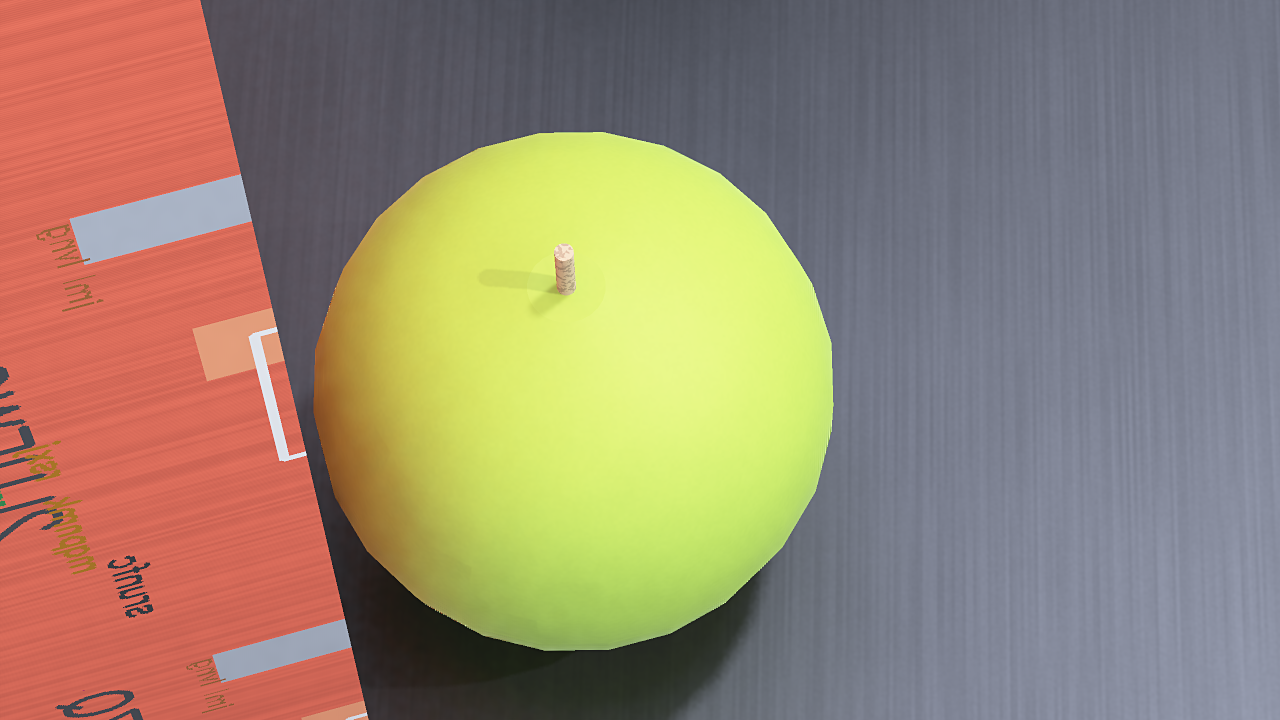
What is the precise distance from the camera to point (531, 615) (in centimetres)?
52.0

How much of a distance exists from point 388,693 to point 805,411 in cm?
7.8

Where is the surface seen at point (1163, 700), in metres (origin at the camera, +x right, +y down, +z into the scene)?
(0.074, 0.048, 0.554)

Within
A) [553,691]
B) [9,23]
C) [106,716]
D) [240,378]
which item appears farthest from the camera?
[553,691]

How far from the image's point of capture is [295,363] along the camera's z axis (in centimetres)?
57.8

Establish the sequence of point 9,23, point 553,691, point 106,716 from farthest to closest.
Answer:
1. point 553,691
2. point 106,716
3. point 9,23

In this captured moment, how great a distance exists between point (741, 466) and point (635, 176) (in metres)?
0.041

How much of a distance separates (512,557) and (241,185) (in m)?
0.134

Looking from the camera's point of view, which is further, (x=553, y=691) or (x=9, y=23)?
(x=553, y=691)

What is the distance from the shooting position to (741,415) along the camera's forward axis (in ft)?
1.681

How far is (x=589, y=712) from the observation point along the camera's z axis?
0.554 metres

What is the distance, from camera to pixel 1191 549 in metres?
0.563

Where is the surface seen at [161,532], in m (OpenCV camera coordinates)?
(-0.055, 0.020, 0.456)

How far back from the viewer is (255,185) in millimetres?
590

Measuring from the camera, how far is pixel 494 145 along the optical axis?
0.534 m

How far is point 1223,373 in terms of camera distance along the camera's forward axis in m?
0.575

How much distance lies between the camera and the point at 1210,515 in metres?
0.565

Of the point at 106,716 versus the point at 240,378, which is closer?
the point at 240,378

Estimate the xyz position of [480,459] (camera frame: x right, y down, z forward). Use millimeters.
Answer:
(-21, 13, 507)

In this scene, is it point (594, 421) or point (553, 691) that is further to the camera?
point (553, 691)

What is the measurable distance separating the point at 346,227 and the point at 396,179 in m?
0.011

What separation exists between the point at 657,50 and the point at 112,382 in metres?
0.196

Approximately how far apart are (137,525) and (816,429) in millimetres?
111
